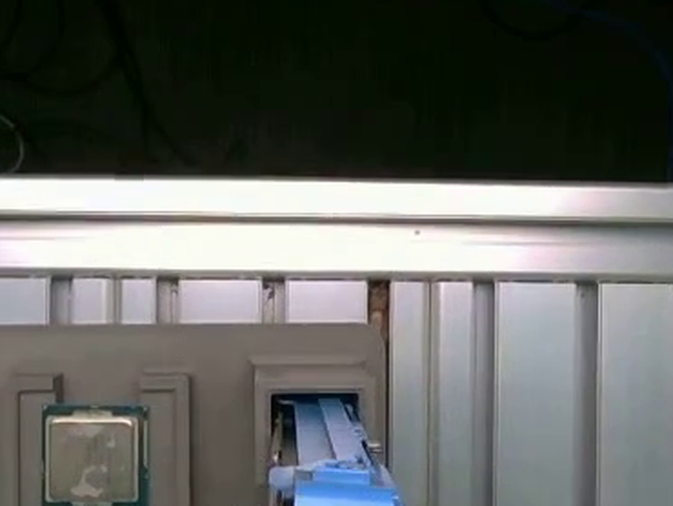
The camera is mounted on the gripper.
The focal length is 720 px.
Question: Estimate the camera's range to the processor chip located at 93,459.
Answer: 24.4 cm

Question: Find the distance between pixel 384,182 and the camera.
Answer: 27.5 cm

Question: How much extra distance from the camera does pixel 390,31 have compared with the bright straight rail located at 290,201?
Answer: 85.5 cm

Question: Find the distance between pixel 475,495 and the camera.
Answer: 27.7 cm

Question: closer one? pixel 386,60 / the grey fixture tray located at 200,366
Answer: the grey fixture tray located at 200,366

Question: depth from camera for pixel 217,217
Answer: 26.9 cm

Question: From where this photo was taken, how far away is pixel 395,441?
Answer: 27.4 cm

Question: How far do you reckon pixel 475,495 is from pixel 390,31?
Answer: 95.5 cm

